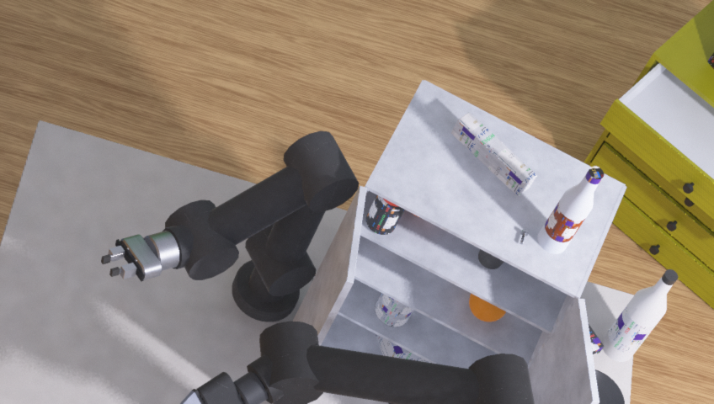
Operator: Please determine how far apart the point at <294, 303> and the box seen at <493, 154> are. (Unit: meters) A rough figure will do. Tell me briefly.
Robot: 0.6 metres
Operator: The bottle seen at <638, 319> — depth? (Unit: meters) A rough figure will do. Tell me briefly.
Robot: Close to 4.4 metres.
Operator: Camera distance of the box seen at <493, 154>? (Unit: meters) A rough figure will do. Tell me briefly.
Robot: 4.0 metres or so.
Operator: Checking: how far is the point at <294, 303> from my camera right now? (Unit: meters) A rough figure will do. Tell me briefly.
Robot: Estimated at 4.3 metres.
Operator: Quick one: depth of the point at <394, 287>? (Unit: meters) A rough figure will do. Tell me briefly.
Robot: Somewhere near 4.1 metres.
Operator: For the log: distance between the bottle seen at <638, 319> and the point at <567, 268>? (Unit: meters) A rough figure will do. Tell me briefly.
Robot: Somewhere around 0.5 metres.
